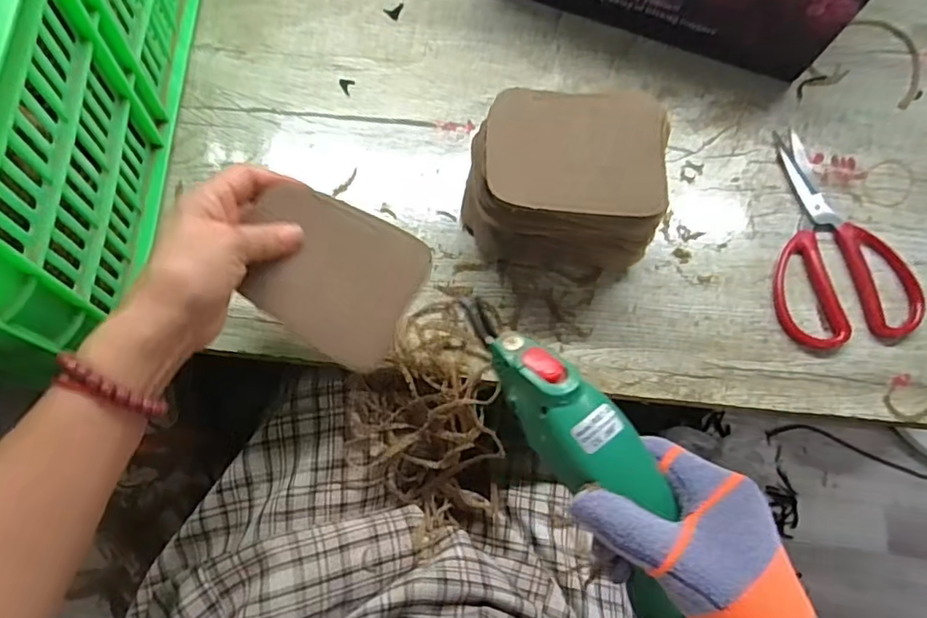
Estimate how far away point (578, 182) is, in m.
0.382
